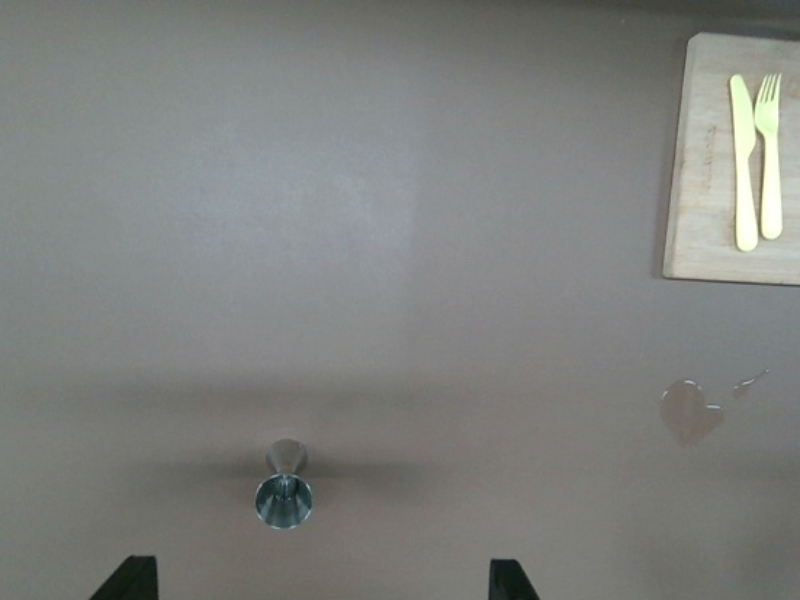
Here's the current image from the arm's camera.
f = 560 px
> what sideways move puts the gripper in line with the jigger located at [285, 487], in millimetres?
58 millimetres left
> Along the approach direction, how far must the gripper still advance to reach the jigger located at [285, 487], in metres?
about 0.327 metres
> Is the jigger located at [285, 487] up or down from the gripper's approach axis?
down
